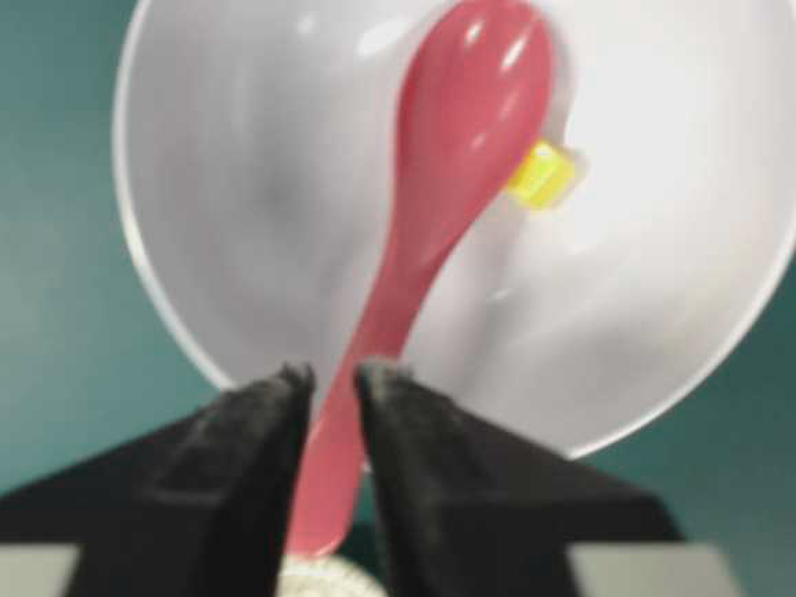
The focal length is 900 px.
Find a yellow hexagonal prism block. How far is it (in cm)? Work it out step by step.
Location: (543, 175)
Edge pixels: (524, 205), (563, 148)
Span in the image = sqrt((563 - 524)^2 + (205 - 148)^2) = 69 px
Physical span ≈ 1.9 cm
Depth = focal length * physical span / span in the image = 900 * 1.9 / 69 = 24.8 cm
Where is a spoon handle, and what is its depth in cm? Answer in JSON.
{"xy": [332, 473], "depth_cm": 20.8}
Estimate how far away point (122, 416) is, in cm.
28.6
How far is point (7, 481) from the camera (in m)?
0.29
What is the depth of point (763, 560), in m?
0.27
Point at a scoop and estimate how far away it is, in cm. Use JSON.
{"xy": [478, 83], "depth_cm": 24.1}
